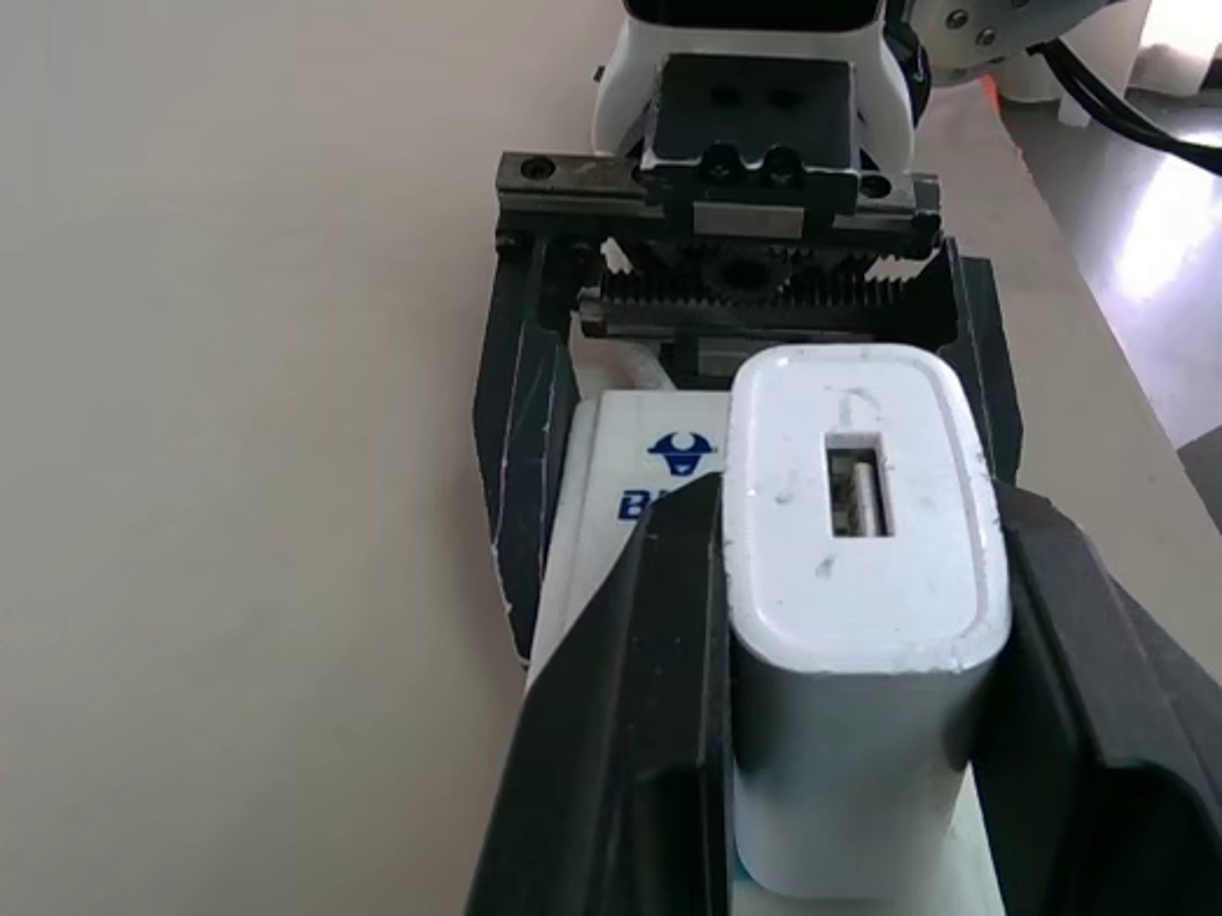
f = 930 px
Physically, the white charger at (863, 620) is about 5.5 cm in length.
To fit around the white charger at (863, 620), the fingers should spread 2.2 cm.
